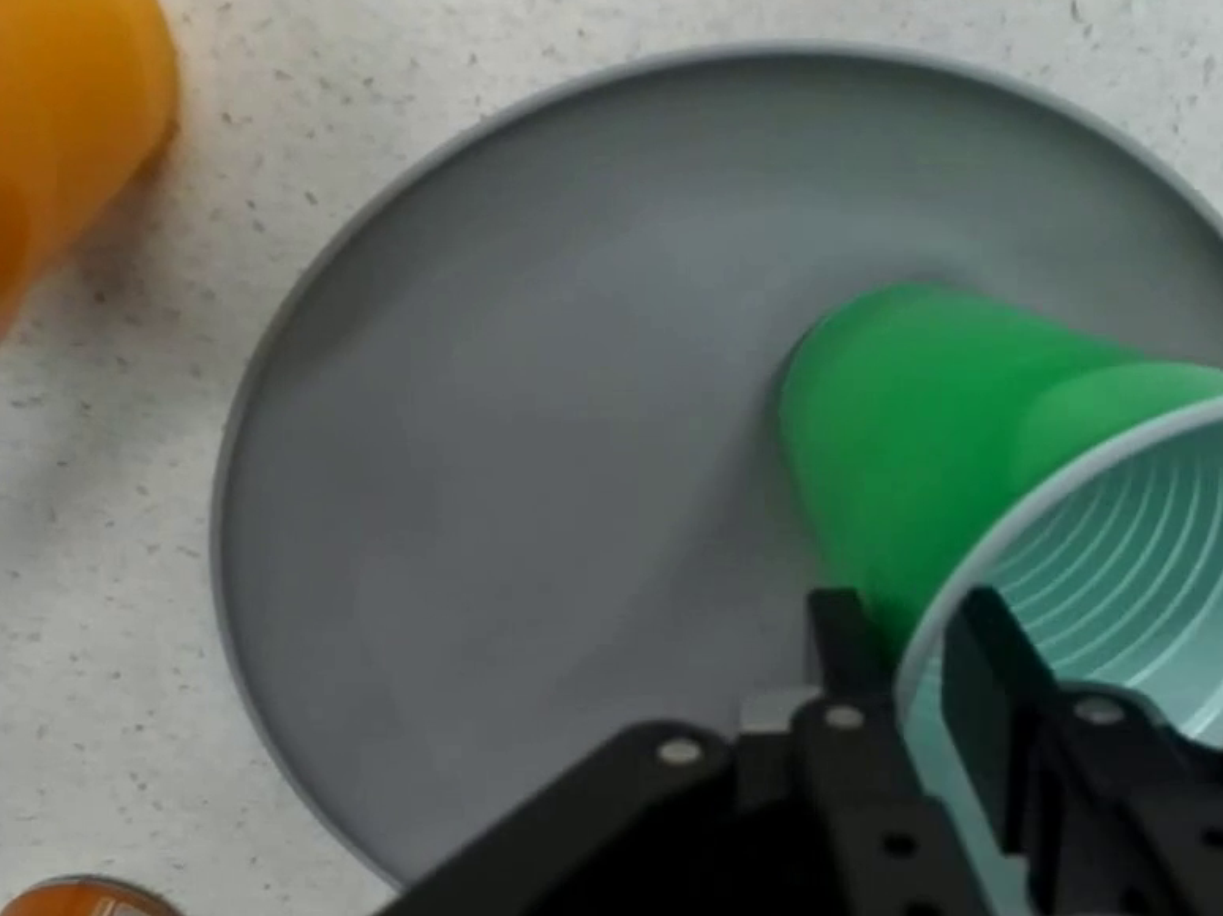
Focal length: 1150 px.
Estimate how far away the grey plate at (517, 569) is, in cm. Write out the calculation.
Real size: about 23.0 cm
Edges: (231, 659), (1099, 123)
Apparent size = sqrt((1099 - 231)^2 + (659 - 123)^2) = 1020 px
Depth = focal length * real size / apparent size = 1150 * 23.0 / 1020 = 25.9 cm
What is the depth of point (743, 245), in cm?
24.7
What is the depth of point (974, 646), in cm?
14.9
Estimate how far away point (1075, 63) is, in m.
0.23
